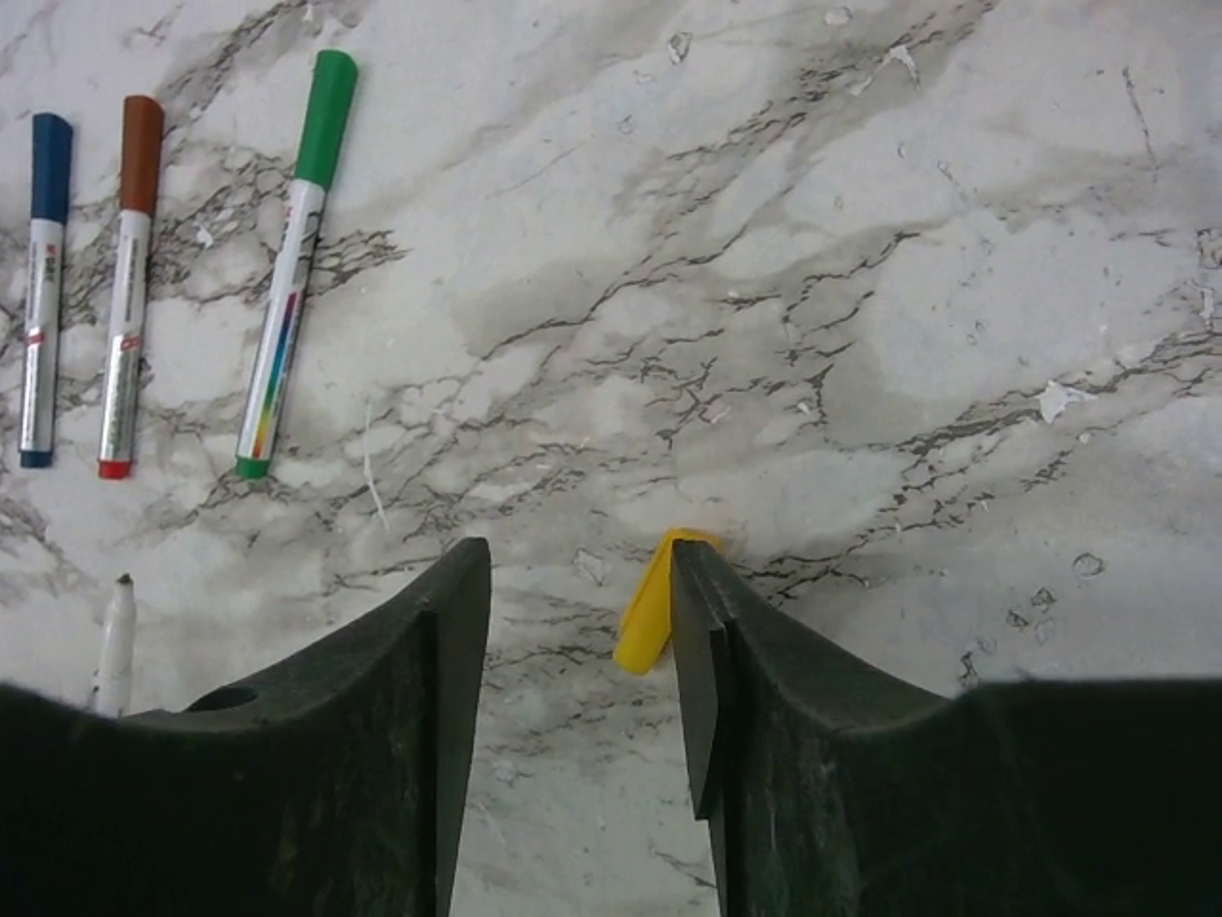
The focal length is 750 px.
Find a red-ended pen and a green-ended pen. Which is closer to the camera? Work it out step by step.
Red-ended pen: at (142, 113), depth ≈ 27.3 cm
Green-ended pen: at (333, 86), depth ≈ 23.9 cm
Depths: 23.9 < 27.3
Closer: green-ended pen
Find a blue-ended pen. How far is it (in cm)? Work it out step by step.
Location: (52, 132)
Opposite edges: (38, 467), (53, 116)
Size in the image = √((53 - 38)² + (467 - 116)²) = 351 px
True size ≈ 14.0 cm
Distance = focal length · true size / size in the image = 750 · 14.0 / 351 = 29.9 cm
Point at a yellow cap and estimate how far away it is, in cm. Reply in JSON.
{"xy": [646, 619], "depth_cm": 19.5}
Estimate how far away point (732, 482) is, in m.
0.196
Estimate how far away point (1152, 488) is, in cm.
16.0
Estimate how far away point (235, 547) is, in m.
0.265
